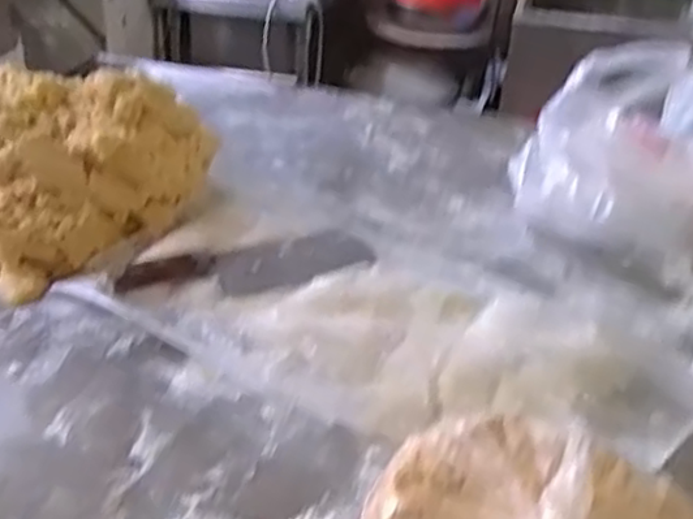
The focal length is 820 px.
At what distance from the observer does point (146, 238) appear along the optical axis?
97.0 cm

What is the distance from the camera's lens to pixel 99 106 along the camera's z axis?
3.046ft

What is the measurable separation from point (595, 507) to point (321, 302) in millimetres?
347

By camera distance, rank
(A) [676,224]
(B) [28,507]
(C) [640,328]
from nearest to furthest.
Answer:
(B) [28,507] → (C) [640,328] → (A) [676,224]

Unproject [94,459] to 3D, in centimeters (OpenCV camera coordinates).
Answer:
(-22.1, 17.5, 70.0)

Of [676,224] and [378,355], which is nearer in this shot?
[378,355]

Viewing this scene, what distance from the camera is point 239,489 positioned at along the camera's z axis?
2.295ft

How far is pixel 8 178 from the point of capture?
887mm

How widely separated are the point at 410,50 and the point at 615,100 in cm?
159.1

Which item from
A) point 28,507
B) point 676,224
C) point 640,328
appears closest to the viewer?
point 28,507

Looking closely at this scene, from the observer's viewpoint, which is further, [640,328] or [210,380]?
[640,328]

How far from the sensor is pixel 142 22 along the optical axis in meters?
2.281

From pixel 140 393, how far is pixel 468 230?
0.501m

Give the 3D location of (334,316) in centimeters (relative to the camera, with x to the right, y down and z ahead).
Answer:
(-1.6, 5.6, 82.7)

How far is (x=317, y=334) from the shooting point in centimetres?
80.4

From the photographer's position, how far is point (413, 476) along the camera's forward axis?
60.9 cm

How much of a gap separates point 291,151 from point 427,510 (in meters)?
0.768

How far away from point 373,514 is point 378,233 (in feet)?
1.646

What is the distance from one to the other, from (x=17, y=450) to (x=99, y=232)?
31.1cm

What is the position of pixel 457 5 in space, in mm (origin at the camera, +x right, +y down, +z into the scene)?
(325, -773, 2542)

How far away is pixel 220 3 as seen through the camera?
240.8 cm

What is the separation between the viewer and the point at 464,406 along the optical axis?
0.769 meters

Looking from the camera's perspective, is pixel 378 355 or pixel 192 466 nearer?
pixel 192 466
